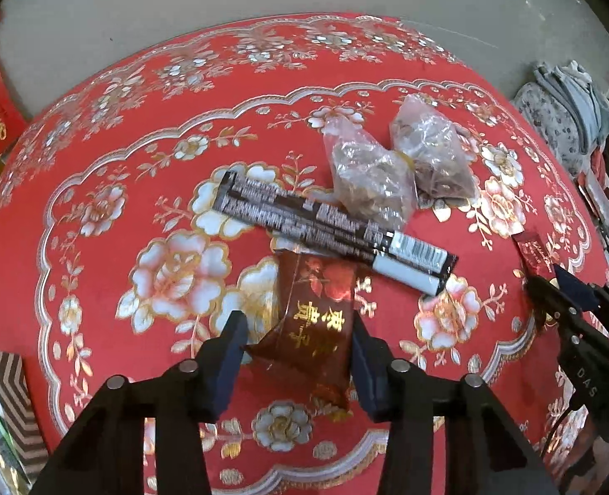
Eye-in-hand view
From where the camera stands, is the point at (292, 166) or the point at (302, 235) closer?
The point at (302, 235).
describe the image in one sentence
Black gripper fingers reach around a small brown packet with gold characters on a red floral tablecloth, with a long dark packet and two clear bags of brownish contents just beyond it.
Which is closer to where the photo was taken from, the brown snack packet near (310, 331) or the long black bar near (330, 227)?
The brown snack packet.
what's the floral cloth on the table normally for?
It covers a table to protect the surface and decorate it.
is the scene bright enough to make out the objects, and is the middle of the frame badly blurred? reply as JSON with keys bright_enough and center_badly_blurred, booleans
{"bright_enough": true, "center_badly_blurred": false}
